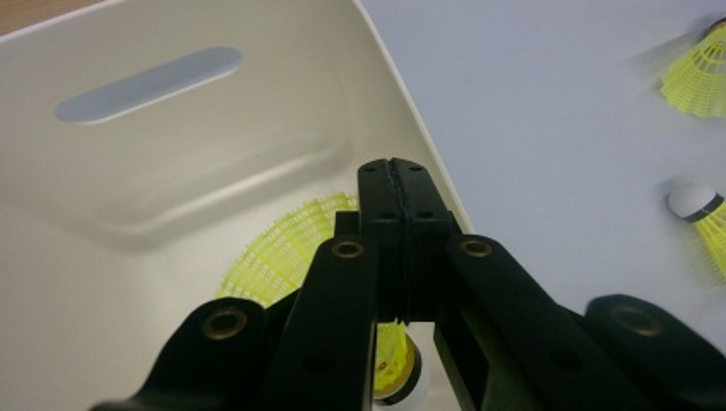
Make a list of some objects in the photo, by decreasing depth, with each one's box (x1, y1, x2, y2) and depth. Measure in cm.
- yellow shuttlecock: [668, 183, 726, 277]; 26.1 cm
- white plastic bin: [0, 0, 467, 411]; 24.2 cm

